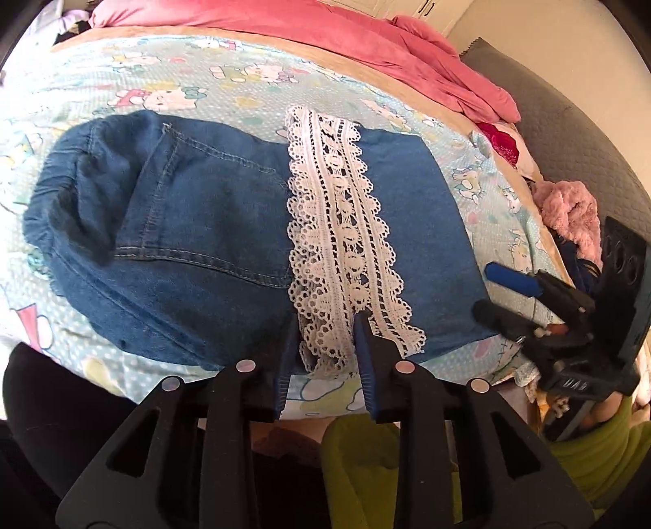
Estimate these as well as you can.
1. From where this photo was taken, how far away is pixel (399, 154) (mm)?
228 mm
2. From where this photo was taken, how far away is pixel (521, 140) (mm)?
835 mm
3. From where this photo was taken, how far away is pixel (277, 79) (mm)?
297 mm
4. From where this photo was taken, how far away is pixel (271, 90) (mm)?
275 mm
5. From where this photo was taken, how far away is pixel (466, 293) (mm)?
190 mm
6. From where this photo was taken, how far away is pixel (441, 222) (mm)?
208 mm
